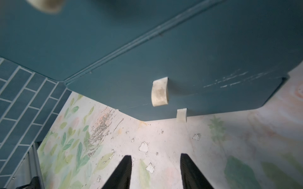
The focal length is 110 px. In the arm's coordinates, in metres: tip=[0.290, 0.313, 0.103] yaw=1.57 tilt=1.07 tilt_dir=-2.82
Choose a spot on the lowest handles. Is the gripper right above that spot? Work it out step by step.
Lowest handles: pixel (181, 115)
Where the gripper would land: (183, 160)
Error right in the picture: about 0.019 m
Error up in the picture: about 0.049 m
Picture right, in the arm's axes = (cos(yaw), sin(yaw)) = (cos(1.57), sin(1.57)) = (0.001, 1.000)
Picture up, in the arm's axes = (-sin(yaw), cos(yaw)) = (-1.000, 0.001)
Move = error right * picture right + error up * picture up = 0.019 * (0.001, 1.000) + 0.049 * (-1.000, 0.001) = (-0.049, 0.019) m
Goal = tip + move = (0.290, 0.313) + (-0.049, 0.019) = (0.241, 0.332) m
Distance to move = sqrt((-0.049)^2 + 0.019^2) = 0.053 m
Lined up (within 0.02 m)? 0.053 >= 0.02, so no
